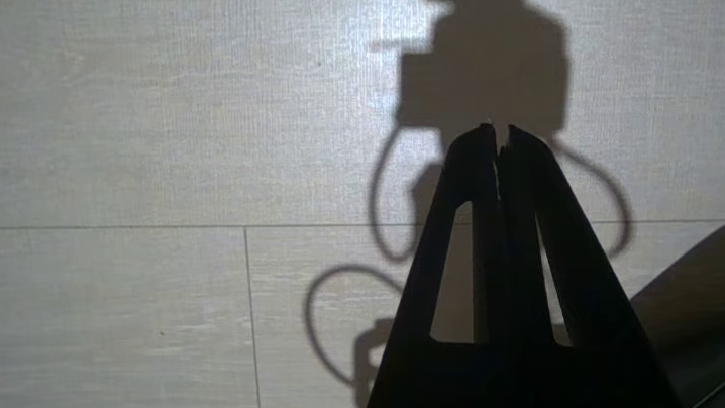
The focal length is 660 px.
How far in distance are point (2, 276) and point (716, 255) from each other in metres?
0.625

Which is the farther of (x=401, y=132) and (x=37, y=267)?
(x=37, y=267)

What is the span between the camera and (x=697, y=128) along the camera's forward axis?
0.512 m

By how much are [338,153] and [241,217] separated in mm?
101

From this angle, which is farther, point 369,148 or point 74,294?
point 74,294

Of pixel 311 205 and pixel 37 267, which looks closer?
pixel 311 205

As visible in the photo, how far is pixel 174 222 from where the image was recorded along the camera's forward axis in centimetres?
58.3

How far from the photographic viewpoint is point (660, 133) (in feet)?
1.696

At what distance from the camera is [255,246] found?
22.83 inches

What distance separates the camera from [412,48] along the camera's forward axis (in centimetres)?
52.4

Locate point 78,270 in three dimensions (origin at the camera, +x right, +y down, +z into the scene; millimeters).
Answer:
(-245, 57, 605)

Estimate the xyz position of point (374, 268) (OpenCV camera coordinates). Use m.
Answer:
(0.012, 0.055, 0.574)

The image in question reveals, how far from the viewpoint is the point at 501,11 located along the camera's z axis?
50.8 centimetres

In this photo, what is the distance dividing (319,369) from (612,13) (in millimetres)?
396

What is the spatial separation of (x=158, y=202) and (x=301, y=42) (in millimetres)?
184

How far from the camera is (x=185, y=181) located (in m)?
0.572

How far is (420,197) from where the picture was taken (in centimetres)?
55.3

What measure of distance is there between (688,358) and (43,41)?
1.967ft

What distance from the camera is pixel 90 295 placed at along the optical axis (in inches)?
24.03

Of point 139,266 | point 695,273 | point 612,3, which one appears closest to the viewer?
point 612,3

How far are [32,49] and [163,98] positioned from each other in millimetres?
111

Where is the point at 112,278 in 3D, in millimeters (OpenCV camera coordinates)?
(-215, 64, 603)

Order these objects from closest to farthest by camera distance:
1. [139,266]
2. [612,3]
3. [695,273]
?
[612,3] < [695,273] < [139,266]
